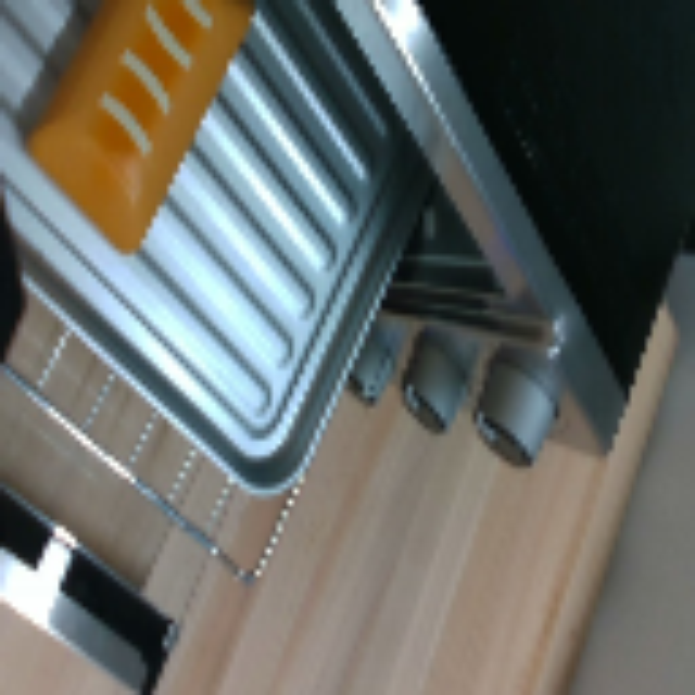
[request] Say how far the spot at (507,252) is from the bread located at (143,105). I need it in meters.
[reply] I get 0.15 meters.
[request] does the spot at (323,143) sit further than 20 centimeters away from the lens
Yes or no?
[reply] Yes.
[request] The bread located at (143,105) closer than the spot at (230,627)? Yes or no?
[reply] Yes.
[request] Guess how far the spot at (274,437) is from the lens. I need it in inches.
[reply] The camera is 13 inches from the spot at (274,437).
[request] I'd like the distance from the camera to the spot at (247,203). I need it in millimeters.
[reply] The camera is 318 millimeters from the spot at (247,203).
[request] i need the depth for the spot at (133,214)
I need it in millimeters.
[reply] I'd say 272 millimeters.
